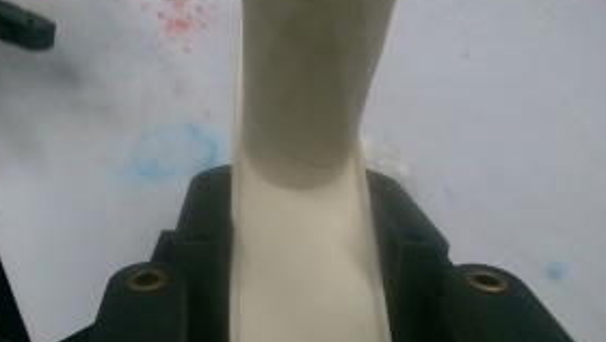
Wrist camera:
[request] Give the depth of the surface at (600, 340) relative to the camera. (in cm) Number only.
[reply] 22.2
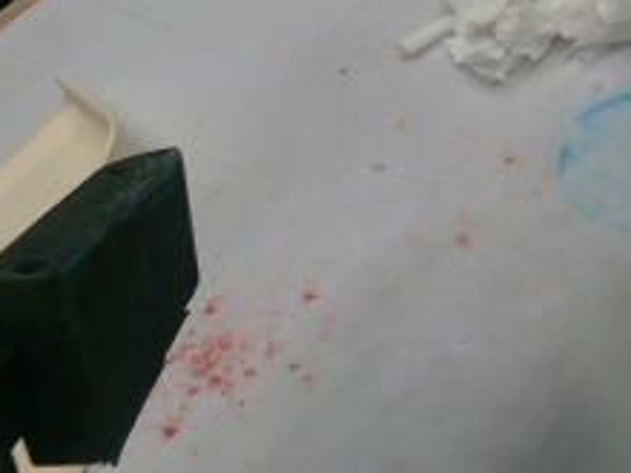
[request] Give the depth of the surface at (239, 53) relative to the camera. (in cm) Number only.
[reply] 27.4
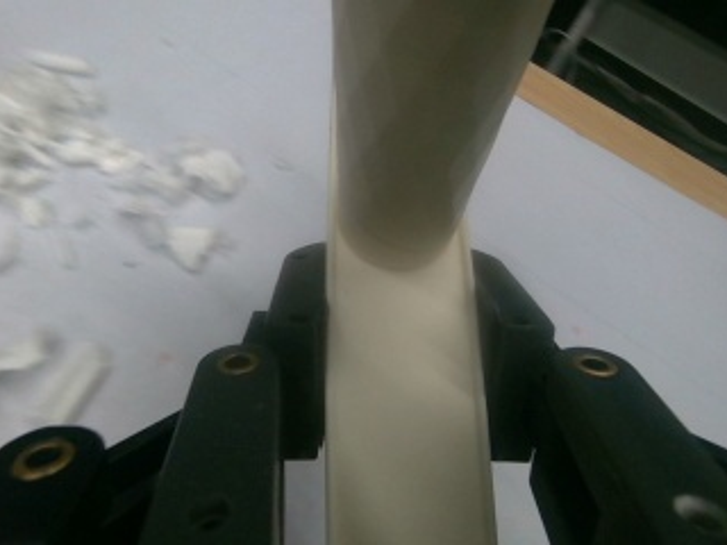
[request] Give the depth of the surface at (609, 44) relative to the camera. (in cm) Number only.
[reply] 147.2
